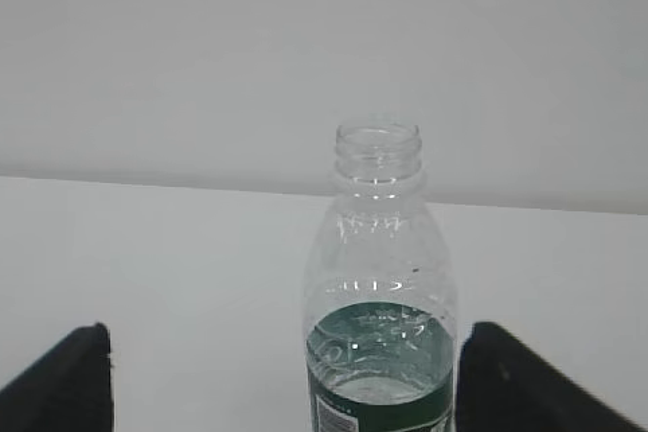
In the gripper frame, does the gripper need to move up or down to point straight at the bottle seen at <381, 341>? Down.
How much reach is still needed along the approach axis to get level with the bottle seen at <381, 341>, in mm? Approx. 99mm.
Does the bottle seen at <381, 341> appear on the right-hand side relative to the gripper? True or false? true
